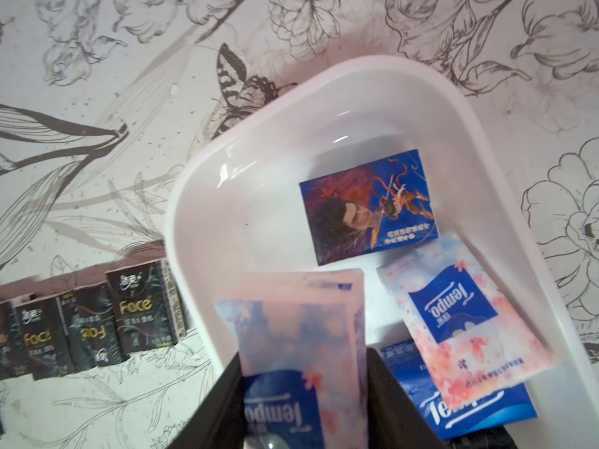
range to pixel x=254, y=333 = 0.072 m
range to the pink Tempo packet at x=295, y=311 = 0.068 m
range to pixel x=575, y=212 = 0.156 m
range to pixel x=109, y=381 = 0.237 m
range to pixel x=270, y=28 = 0.183 m
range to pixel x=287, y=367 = 0.071 m
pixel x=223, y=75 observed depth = 0.192 m
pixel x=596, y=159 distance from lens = 0.152 m
